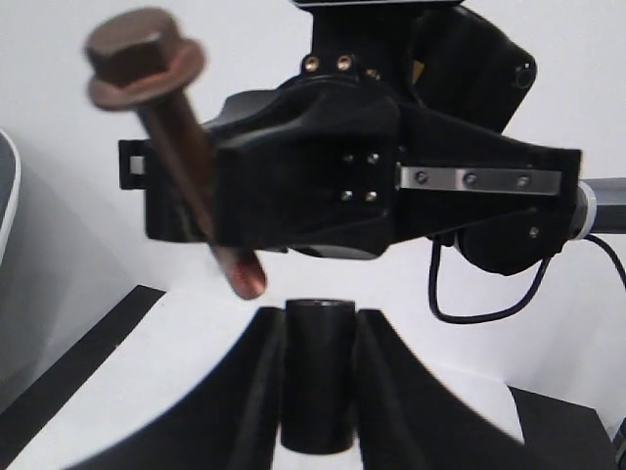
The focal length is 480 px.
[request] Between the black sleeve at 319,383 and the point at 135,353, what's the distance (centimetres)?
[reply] My estimate is 62.6 centimetres.
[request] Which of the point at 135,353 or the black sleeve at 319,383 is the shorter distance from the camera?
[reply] Looks like the black sleeve at 319,383.
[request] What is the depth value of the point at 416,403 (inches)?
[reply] The camera is 3.0 inches from the point at 416,403.
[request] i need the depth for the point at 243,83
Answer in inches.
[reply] Approximately 25.3 inches.
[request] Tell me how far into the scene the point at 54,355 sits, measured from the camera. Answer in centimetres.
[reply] I'd estimate 89.0 centimetres.
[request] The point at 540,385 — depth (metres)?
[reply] Estimated at 0.757 metres.
